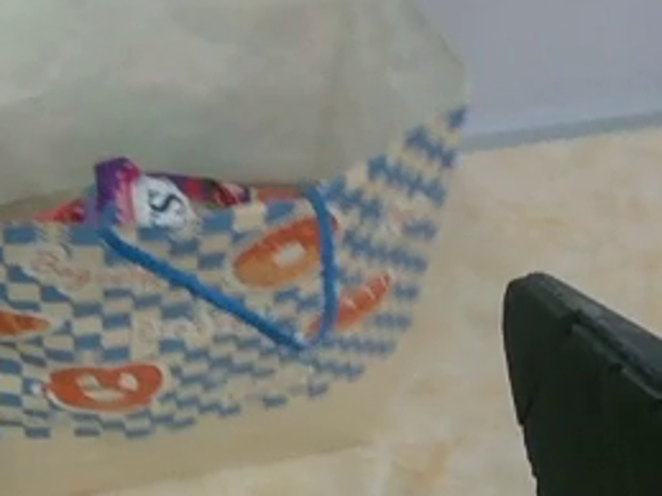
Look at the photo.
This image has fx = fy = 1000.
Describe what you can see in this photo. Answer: A pale bag with a printed pattern and pictures of bread sits on a mottled beige surface, with a blue cord handle hanging down its front. A shiny, colorful wrapper pokes out of the top. A dark gripper part comes in from the right edge.
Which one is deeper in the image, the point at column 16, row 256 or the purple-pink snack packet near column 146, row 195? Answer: The purple-pink snack packet near column 146, row 195 lies farther out.
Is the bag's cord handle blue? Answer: Yes, it's blue.
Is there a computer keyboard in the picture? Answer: No, there is no keyboard in view.
